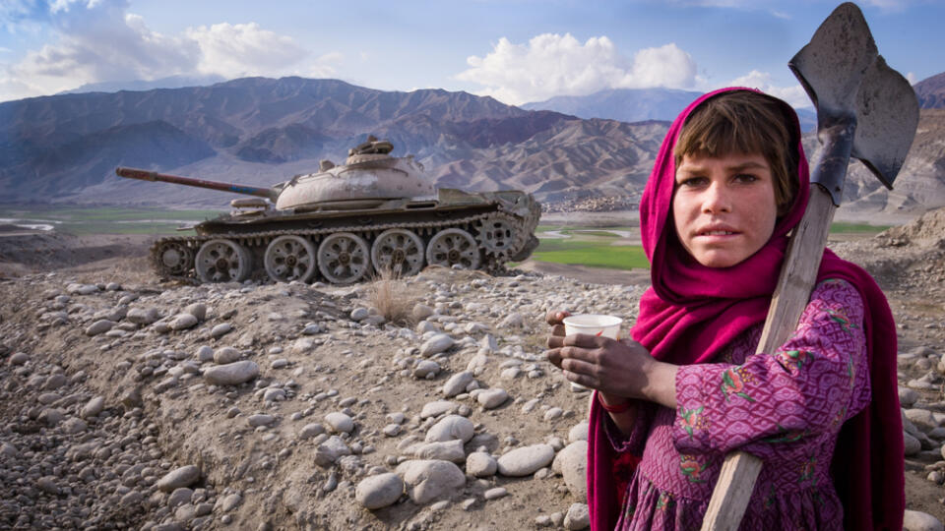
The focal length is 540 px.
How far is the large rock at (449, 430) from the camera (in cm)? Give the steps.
Edges: (426, 432), (474, 431)
Physical span: about 24.3 cm
Apparent span = sqrt((474 - 426)^2 + (432 - 431)^2) = 48 px
Distance = focal length * physical span / apparent span = 540 * 24.3 / 48 = 273.4 cm
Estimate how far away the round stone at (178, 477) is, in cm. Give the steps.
Edges: (155, 484), (201, 472)
Physical span: about 25.7 cm
Apparent span = sqrt((201 - 155)^2 + (484 - 472)^2) = 48 px
Distance = focal length * physical span / apparent span = 540 * 25.7 / 48 = 289.1 cm
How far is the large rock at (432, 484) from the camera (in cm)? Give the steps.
Edges: (401, 477), (466, 477)
Physical span: about 28.0 cm
Apparent span = 466 - 401 = 65 px
Distance = focal length * physical span / apparent span = 540 * 28.0 / 65 = 232.6 cm
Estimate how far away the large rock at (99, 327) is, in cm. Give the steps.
Edges: (85, 331), (114, 323)
Physical span: about 29.2 cm
Apparent span = sqrt((114 - 85)^2 + (331 - 323)^2) = 30 px
Distance = focal length * physical span / apparent span = 540 * 29.2 / 30 = 525.6 cm
